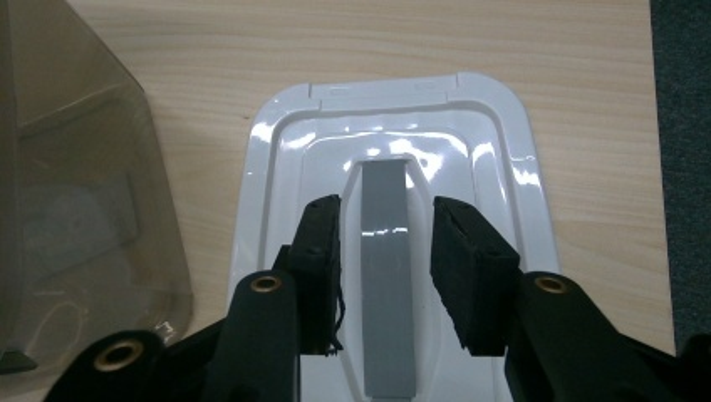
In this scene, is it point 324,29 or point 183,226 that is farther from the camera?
point 324,29

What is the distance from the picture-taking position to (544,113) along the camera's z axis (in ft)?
0.722

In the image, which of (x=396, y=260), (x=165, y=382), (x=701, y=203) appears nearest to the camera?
(x=165, y=382)

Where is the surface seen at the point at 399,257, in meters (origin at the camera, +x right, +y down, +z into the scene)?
(0.022, 0.028, 0.179)

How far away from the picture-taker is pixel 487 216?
19.8cm

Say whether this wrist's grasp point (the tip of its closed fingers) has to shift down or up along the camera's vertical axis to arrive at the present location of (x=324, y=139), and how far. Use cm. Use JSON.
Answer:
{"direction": "up", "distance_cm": 4.4}

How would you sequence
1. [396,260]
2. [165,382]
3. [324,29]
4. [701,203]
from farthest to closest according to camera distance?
[701,203] → [324,29] → [396,260] → [165,382]

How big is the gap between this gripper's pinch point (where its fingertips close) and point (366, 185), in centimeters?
8.9

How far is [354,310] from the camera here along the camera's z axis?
0.626 feet

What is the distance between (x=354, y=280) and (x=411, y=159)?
0.077 m

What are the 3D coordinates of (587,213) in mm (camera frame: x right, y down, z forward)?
(127, 7, 197)

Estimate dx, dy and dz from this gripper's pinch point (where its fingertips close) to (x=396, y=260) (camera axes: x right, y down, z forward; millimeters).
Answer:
(12, 23, 67)

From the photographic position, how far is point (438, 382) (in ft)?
0.568

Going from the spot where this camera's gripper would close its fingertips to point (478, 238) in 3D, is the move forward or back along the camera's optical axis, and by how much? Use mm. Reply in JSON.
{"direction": "back", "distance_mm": 35}

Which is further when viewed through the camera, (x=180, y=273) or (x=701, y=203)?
(x=701, y=203)

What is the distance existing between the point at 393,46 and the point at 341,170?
99mm

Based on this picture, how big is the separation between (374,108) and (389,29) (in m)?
0.071

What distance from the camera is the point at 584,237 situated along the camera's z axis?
0.194 m

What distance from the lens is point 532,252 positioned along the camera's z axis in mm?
185

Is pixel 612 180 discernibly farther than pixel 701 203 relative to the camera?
No

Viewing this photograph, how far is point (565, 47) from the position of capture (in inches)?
9.18

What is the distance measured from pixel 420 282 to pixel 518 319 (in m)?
0.132

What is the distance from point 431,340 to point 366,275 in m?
0.046

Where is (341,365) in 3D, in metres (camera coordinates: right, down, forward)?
(-0.007, 0.083, 0.181)

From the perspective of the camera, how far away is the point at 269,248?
20.8 centimetres

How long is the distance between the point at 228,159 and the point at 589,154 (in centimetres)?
21.7

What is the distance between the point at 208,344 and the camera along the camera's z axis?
2.59 inches
